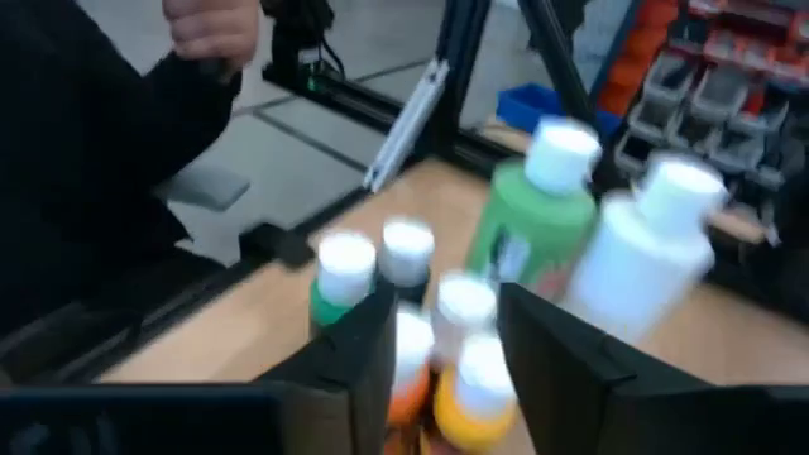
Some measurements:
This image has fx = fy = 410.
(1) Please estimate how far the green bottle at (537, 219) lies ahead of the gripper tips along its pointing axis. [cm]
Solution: 7.5
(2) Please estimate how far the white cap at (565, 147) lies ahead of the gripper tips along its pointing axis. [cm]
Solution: 7.8
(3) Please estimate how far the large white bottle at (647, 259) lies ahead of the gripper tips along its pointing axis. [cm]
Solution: 6.3
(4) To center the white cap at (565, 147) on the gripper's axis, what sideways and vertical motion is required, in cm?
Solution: right 5.6 / up 2.8
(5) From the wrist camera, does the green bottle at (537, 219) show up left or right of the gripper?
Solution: right
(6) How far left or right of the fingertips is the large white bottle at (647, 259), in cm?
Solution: right 9.2
